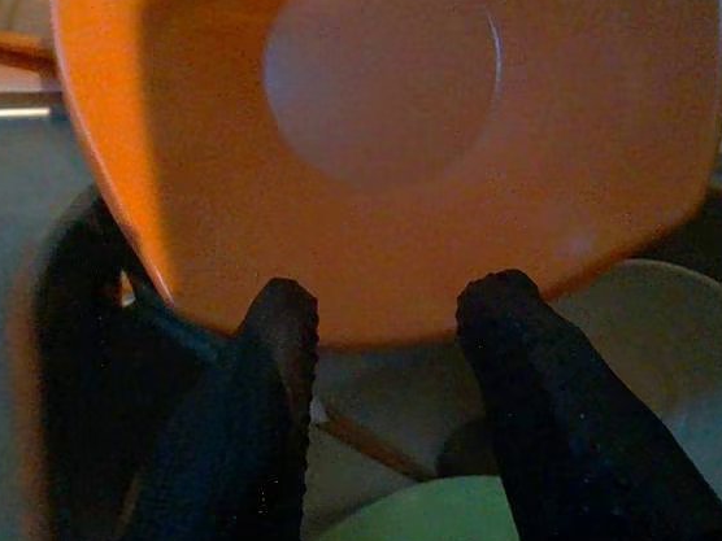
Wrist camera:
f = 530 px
depth at point column 129, row 144 = 162 millimeters.
point column 322, row 100 depth estimate = 205 millimeters.
point-to-point distance point column 40, row 309–point column 322, row 100 = 125 millimeters.
farthest of point column 322, row 138 and point column 66, row 91 = Point column 322, row 138.
